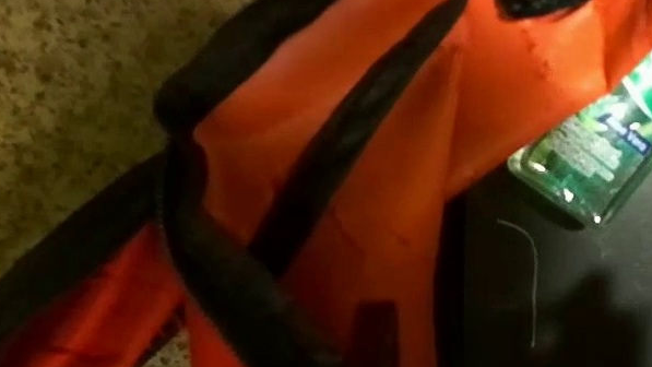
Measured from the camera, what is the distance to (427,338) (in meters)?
0.240

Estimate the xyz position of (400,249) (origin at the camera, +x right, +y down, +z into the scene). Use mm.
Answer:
(21, 19, 225)

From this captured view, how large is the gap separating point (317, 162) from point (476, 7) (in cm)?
6.0

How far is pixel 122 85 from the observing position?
0.270 meters

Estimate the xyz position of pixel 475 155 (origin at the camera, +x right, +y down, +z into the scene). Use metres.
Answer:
(0.043, -0.008, 0.226)

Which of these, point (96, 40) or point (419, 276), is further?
point (96, 40)

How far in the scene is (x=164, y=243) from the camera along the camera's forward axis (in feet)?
0.671

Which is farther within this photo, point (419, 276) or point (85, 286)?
point (85, 286)

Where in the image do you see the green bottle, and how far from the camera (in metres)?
[649,105], 0.224 metres

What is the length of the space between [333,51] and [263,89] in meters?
0.019

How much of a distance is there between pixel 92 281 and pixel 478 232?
0.120 m

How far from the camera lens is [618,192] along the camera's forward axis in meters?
0.235

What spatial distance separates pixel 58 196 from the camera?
0.909 feet

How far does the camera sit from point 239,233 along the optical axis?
0.222 meters

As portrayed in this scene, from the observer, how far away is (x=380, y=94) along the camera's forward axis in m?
0.218

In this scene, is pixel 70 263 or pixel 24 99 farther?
pixel 24 99

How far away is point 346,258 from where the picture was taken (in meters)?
0.224
